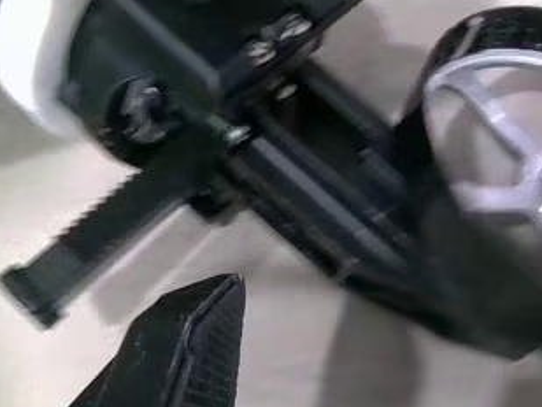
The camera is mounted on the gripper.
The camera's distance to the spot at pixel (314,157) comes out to 14 centimetres.
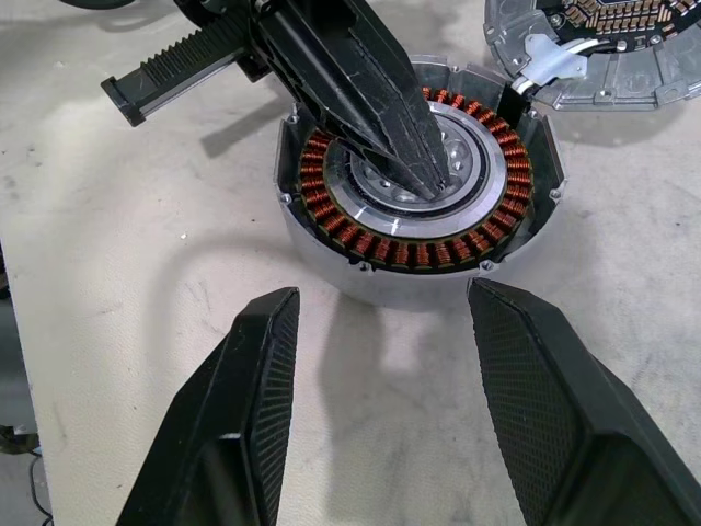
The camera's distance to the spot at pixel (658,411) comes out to 13 centimetres.
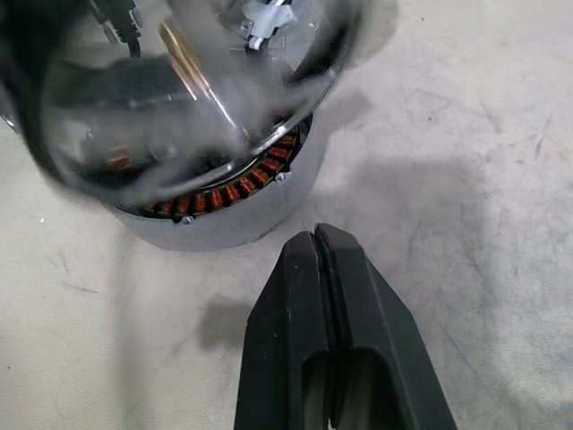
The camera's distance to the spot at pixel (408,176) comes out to 15 centimetres.
